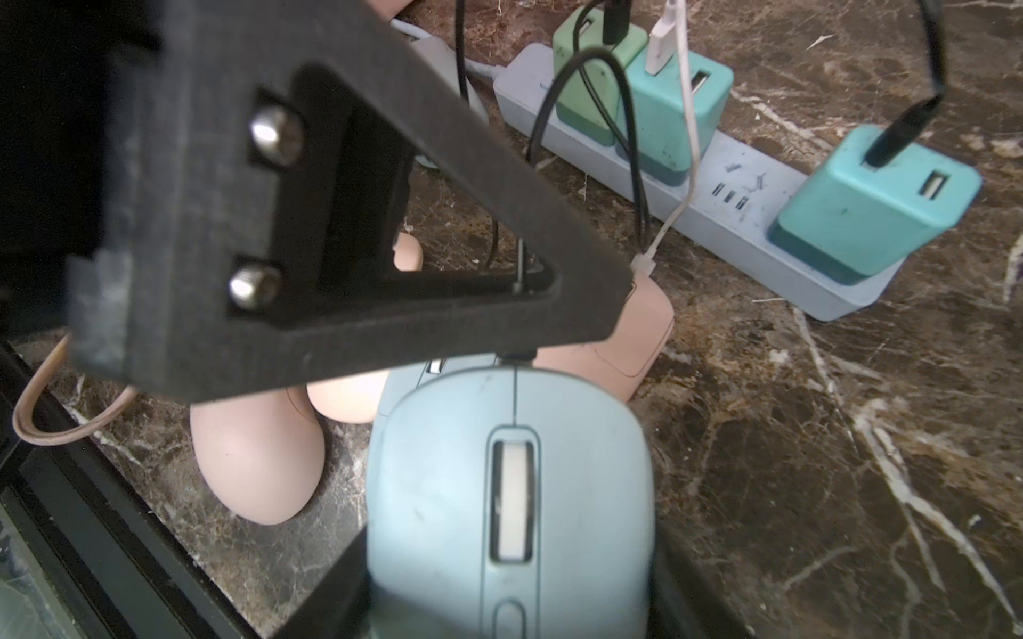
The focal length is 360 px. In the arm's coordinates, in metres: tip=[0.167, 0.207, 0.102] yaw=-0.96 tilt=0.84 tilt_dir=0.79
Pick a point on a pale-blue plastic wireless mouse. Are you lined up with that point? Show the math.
Pale-blue plastic wireless mouse: at (508, 497)
Spot straight below the gripper: (511, 521)
Gap right in the picture ≈ 0.006 m
Gap up in the picture ≈ 0.008 m
Picture right, in the arm's axes = (cos(yaw), sin(yaw)) = (cos(-0.96), sin(-0.96)) = (0.574, -0.819)
Picture up, in the arm's axes = (-sin(yaw), cos(yaw)) = (0.819, 0.574)
Move = gap right · picture right + gap up · picture up = 0.006 · (0.574, -0.819) + 0.008 · (0.819, 0.574) = (0.010, 0.000) m
Goal = tip + move = (0.167, 0.207) + (0.010, 0.000) = (0.177, 0.207) m
Distance to move = √(0.010² + 0.000²) = 0.010 m
Lined up (within 0.02 m)? 0.010 < 0.02, so yes
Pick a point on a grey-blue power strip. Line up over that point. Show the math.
Grey-blue power strip: at (737, 181)
Spot straight below the gripper: (511, 521)
Gap right in the picture ≈ 0.103 m
Gap up in the picture ≈ 0.138 m
Picture right, in the arm's axes = (cos(yaw), sin(yaw)) = (cos(-0.96), sin(-0.96)) = (0.574, -0.819)
Picture up, in the arm's axes = (-sin(yaw), cos(yaw)) = (0.819, 0.574)
Move = gap right · picture right + gap up · picture up = 0.103 · (0.574, -0.819) + 0.138 · (0.819, 0.574) = (0.172, -0.005) m
Goal = tip + move = (0.167, 0.207) + (0.172, -0.005) = (0.339, 0.202) m
Distance to move = √(0.172² + (-0.005)²) = 0.172 m
Lined up before the move (within 0.02 m)? 0.172 ≥ 0.02, so no
